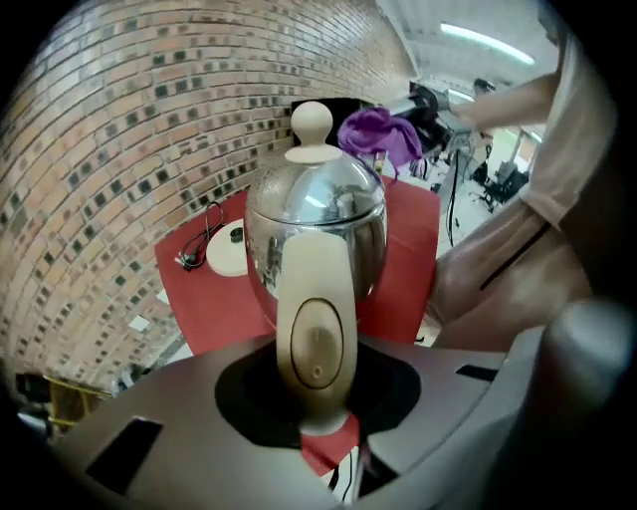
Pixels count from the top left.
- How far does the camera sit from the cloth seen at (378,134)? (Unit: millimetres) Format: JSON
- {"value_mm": 191}
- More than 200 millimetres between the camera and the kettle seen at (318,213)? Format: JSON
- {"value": false}
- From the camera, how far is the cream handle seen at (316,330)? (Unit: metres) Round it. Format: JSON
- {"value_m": 0.07}
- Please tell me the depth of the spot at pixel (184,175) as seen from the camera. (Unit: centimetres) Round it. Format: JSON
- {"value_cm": 45}
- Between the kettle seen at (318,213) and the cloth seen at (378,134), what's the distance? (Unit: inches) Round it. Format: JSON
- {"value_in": 8}
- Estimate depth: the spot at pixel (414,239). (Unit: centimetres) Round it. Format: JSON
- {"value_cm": 31}
